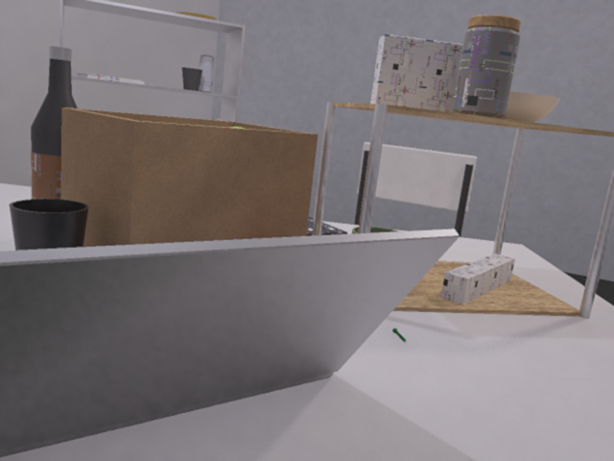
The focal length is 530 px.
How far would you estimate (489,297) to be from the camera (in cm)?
81.5

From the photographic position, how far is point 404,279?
415mm

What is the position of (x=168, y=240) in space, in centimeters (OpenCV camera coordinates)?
(-17.2, 1.2, 65.5)

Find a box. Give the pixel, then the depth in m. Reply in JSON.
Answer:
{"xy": [477, 278], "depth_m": 0.784}

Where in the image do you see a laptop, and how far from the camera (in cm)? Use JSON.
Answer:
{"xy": [187, 324], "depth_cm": 32.9}

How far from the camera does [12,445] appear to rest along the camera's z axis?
0.36 m

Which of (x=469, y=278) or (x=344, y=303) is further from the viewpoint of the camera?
(x=469, y=278)

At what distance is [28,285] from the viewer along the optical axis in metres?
0.24

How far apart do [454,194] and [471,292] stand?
1.21m

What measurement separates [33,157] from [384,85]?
0.52m

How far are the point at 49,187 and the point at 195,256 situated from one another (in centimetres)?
58.8

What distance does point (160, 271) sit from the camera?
275 mm

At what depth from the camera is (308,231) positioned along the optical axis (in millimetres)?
1072

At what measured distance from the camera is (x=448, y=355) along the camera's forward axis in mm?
603

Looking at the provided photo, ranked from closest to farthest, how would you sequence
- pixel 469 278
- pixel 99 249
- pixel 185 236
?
pixel 99 249
pixel 185 236
pixel 469 278

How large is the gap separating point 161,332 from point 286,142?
0.48 m

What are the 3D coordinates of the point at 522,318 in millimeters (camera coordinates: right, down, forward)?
(307, 125, 756)

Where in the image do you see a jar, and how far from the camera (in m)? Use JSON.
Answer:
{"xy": [486, 65], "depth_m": 0.693}

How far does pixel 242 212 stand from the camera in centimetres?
73.1

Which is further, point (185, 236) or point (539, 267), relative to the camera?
point (539, 267)
